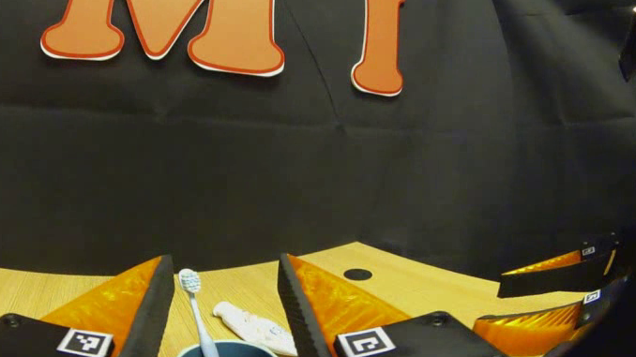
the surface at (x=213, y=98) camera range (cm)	42.7
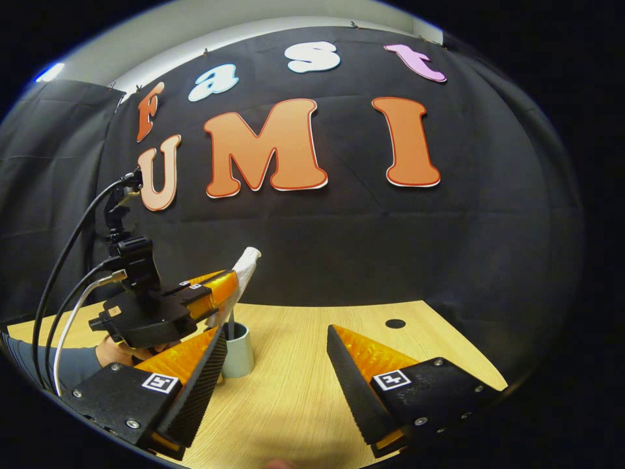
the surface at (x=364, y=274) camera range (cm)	57.2
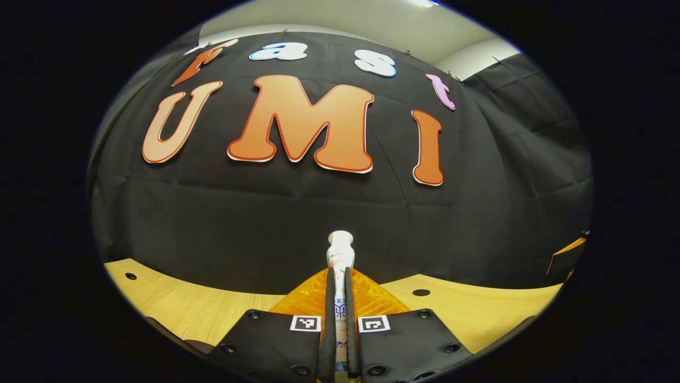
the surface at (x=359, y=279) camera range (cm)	11.4
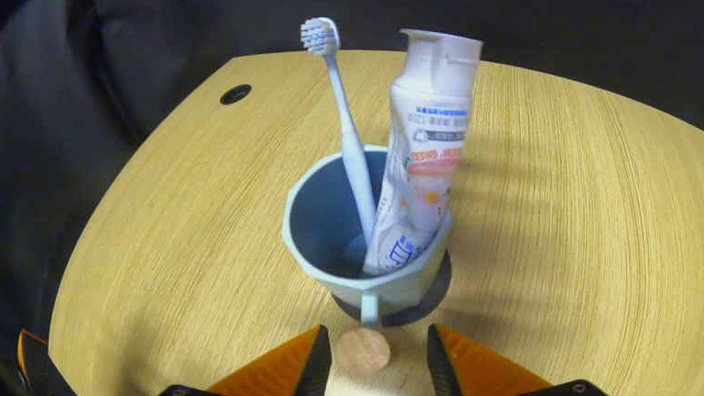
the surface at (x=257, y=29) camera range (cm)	43.6
